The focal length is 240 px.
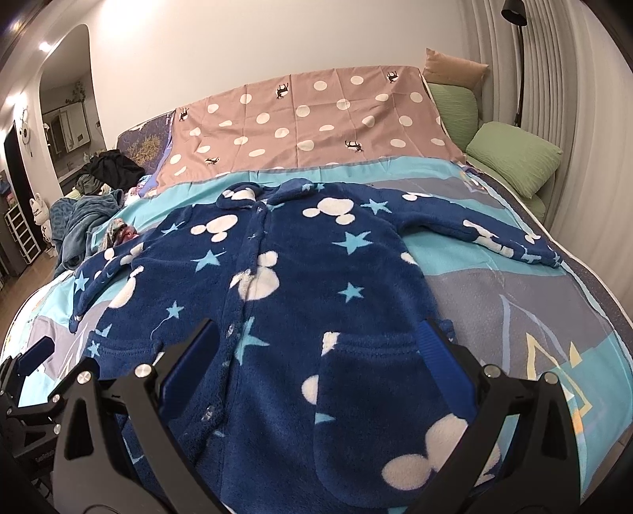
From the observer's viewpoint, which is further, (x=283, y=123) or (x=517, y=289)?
(x=283, y=123)

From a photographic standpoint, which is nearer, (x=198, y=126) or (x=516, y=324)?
(x=516, y=324)

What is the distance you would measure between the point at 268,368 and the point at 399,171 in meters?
0.751

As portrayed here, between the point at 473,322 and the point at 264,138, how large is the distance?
3.527 feet

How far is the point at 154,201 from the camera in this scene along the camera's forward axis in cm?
79.2

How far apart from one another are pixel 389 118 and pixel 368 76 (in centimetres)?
31.0

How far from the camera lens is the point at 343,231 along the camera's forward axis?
13.40 inches

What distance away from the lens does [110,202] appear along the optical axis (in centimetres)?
78.4

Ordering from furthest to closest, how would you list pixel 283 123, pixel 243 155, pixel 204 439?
1. pixel 283 123
2. pixel 243 155
3. pixel 204 439

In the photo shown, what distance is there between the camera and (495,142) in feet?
2.782

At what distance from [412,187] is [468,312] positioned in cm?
37.7

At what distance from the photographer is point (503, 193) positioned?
596mm

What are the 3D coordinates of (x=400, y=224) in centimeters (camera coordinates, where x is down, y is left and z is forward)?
(-3.7, -11.9, 33.0)

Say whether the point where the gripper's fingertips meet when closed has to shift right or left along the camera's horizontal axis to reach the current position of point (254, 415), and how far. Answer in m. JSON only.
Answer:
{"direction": "left", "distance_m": 0.047}

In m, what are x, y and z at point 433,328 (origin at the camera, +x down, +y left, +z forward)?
(0.034, -0.051, 0.093)

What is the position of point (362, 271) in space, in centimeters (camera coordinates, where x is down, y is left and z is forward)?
(2.4, -5.1, 26.8)

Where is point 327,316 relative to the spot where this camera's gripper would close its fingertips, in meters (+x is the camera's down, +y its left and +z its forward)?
(0.026, -0.009, 0.096)

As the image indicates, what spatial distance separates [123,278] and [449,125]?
1472 mm

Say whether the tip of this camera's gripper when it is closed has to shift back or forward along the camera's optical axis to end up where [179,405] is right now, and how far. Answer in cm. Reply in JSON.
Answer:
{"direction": "back", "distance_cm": 6.8}

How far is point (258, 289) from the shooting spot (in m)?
0.258

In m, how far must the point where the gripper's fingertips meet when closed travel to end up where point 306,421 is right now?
0.085

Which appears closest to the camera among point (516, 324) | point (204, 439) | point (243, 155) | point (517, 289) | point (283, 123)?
point (204, 439)

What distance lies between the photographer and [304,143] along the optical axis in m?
0.927

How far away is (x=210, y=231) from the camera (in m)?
0.386

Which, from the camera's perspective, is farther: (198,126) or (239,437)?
(198,126)

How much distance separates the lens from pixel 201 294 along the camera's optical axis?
263mm

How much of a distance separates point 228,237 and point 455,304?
0.327 meters
